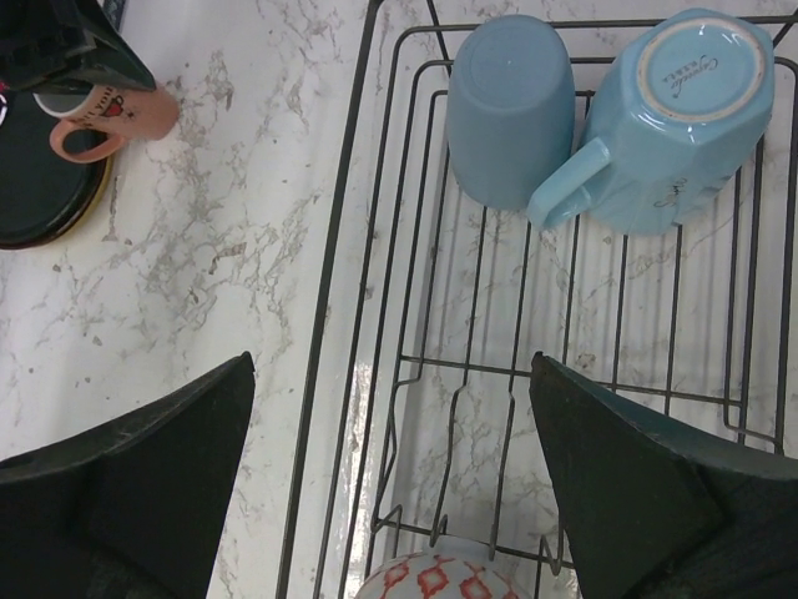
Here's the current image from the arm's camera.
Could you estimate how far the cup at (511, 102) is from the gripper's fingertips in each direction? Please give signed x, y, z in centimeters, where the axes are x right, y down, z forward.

[5.5, -11.2, 7.6]

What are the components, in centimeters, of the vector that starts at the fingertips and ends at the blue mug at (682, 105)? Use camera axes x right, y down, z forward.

[12.1, -10.2, 5.2]

